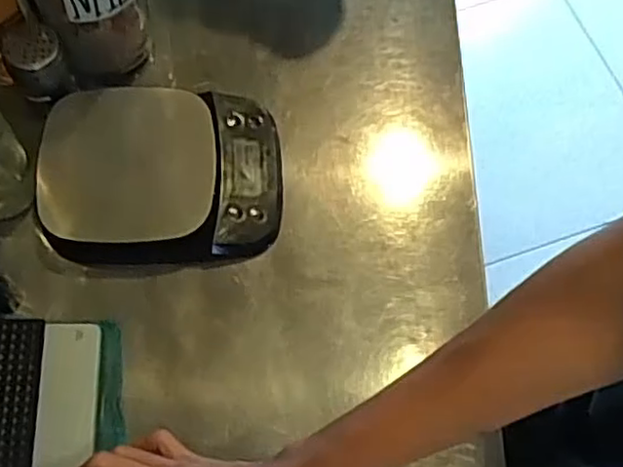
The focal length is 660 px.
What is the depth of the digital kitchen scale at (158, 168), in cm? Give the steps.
Edge pixels: (35, 177), (283, 177)
Physical size ≈ 21.1 cm
Apparent size = 283 − 35 = 248 px
Depth = focal length × physical size ÷ apparent size = 660 × 21.1 ÷ 248 = 56.2 cm
